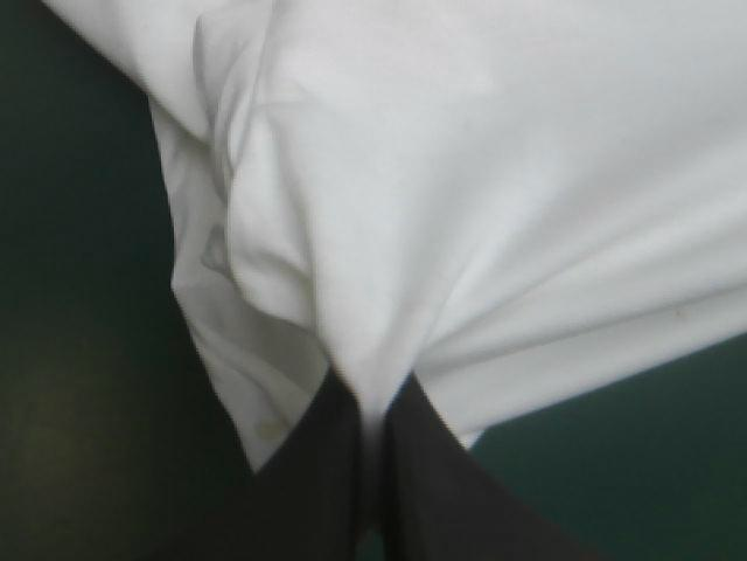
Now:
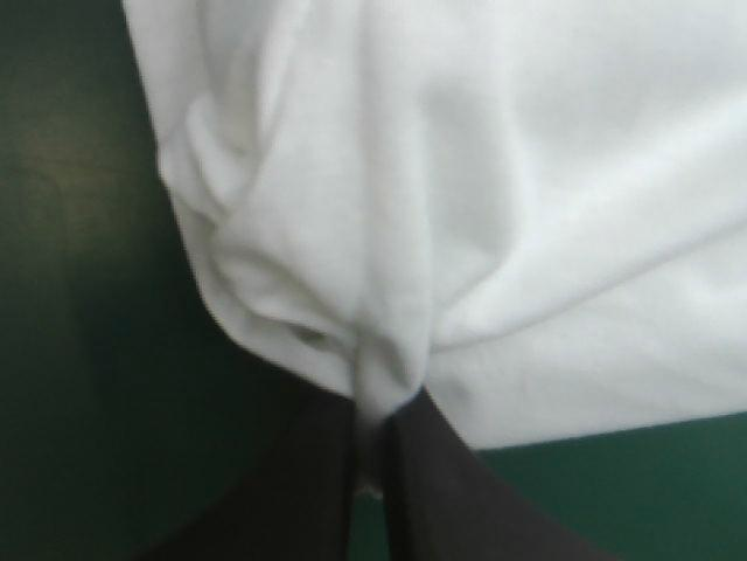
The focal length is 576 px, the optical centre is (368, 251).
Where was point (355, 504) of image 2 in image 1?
on the gripper
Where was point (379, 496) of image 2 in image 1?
on the gripper
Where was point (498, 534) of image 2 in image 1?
on the gripper
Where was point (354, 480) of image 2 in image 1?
on the gripper
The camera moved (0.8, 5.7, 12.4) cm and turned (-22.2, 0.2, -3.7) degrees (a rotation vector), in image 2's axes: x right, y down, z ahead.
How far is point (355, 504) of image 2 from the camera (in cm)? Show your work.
Match in image 1: it moves with the camera, so can't triangulate
Estimated depth ≈ 12.5 cm
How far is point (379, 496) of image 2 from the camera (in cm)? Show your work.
Match in image 1: it moves with the camera, so can't triangulate
Estimated depth ≈ 10.8 cm
